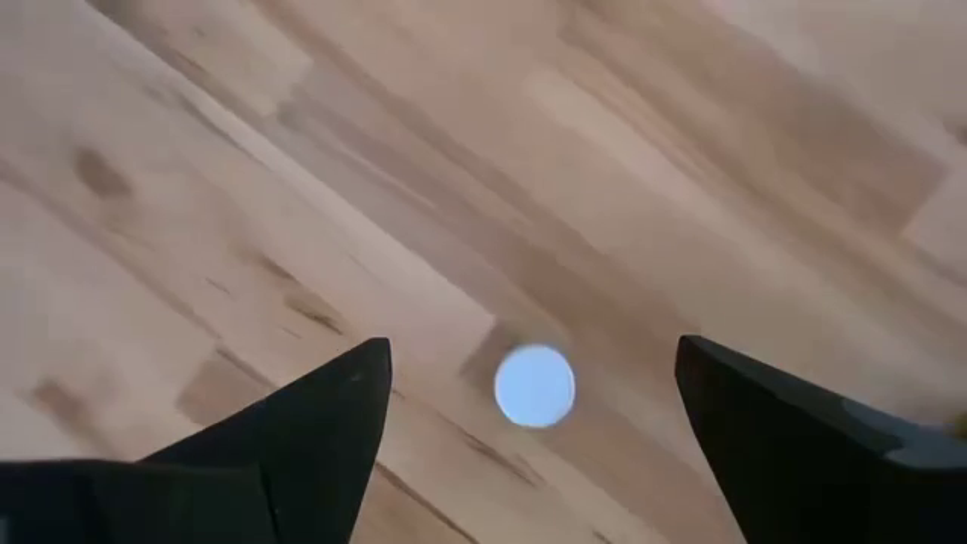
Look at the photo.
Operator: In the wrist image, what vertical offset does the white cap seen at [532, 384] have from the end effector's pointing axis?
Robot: 3.3 centimetres down relative to the gripper axis.
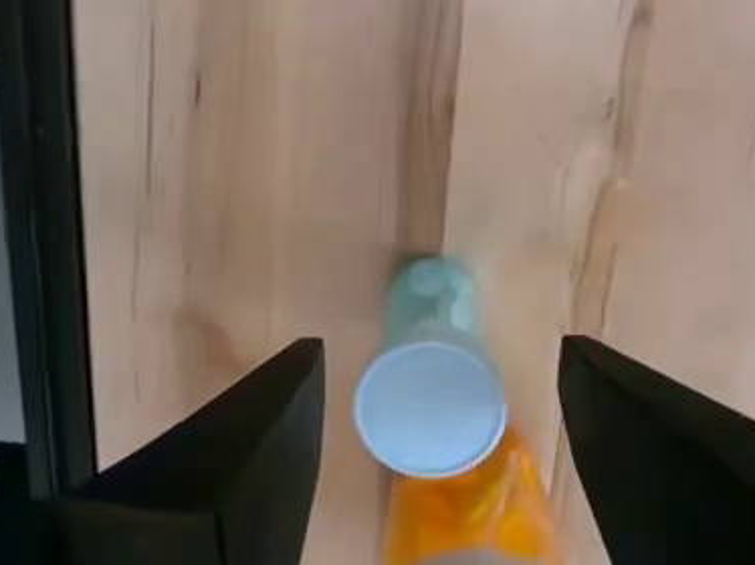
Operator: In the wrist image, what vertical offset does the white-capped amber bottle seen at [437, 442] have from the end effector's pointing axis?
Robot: 2.5 centimetres down relative to the gripper axis.
